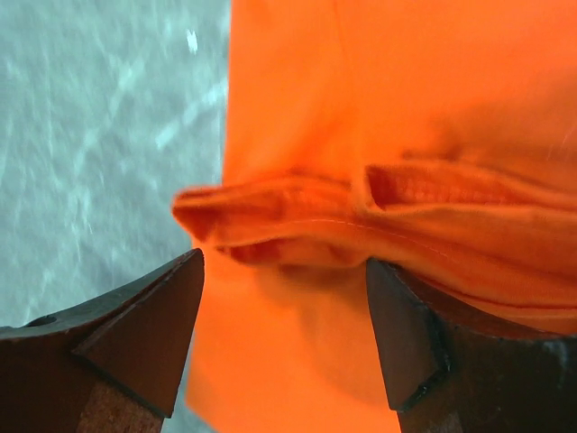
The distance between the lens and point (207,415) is 227 millimetres.
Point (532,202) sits 109 millimetres from the camera.
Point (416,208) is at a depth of 120 millimetres.
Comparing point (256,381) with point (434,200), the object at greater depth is point (256,381).
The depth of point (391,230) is 128 millimetres.
